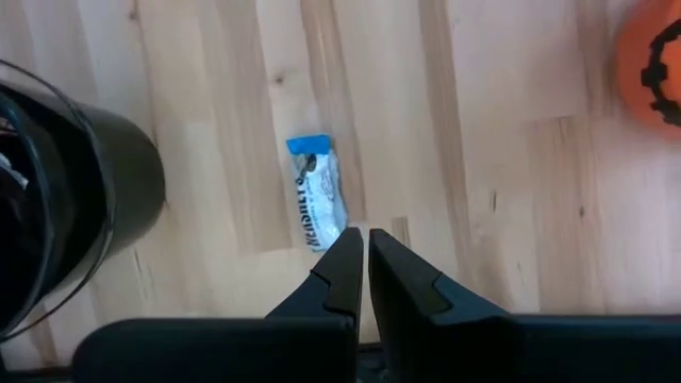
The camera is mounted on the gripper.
The spot at pixel x=304, y=153 — depth? Report lengths in mm. Answer in a sentence.
The z-distance from the camera to the spot at pixel x=304, y=153 is 241 mm.
Looking at this photo, what's the depth of the light-blue-and-white bar at pixel x=318, y=197? Report lengths in mm. Answer in a sentence.
The estimated depth of the light-blue-and-white bar at pixel x=318, y=197 from the camera is 238 mm.
Along the viewing direction, how far away is the spot at pixel x=146, y=183? Report lengths in mm. Answer in a sentence.
The spot at pixel x=146, y=183 has a depth from the camera of 239 mm.
Estimate the distance from the camera to the spot at pixel x=59, y=66. Report lengths in mm. Answer in a sentence.
The distance from the camera to the spot at pixel x=59, y=66 comes out to 263 mm.
What depth does the camera see the spot at pixel x=256, y=126 at? Report lengths in mm. Answer in a sentence.
The spot at pixel x=256, y=126 has a depth from the camera of 254 mm.
